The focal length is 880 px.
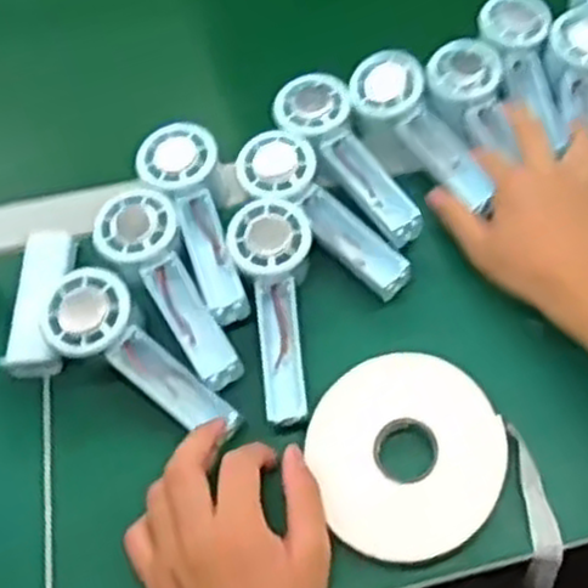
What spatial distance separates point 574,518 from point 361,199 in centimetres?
27.2

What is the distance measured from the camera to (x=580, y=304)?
0.568m

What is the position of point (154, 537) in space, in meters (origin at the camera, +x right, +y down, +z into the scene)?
(-0.079, 0.142, 0.577)

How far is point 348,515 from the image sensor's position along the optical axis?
0.589 m

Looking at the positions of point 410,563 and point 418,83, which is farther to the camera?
point 418,83

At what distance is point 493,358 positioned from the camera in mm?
659

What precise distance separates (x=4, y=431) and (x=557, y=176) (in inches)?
17.69

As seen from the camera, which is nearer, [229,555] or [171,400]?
[229,555]

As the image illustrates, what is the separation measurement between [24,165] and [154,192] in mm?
1131

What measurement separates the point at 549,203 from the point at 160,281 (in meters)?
0.284

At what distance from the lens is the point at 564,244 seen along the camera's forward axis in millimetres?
587

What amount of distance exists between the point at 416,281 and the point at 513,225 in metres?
0.095

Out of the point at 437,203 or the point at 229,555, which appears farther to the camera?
the point at 437,203

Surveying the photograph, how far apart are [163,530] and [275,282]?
0.170 m

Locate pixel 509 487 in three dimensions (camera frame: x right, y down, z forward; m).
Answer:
(0.142, 0.125, 0.587)

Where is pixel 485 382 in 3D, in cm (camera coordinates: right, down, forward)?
(14.3, 6.5, 66.0)

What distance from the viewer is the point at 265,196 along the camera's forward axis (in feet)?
2.116

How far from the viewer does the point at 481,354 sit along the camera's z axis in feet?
2.175

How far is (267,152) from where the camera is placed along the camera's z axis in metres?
0.663

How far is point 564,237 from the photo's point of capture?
59.0 cm

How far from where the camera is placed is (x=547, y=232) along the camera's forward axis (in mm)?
598
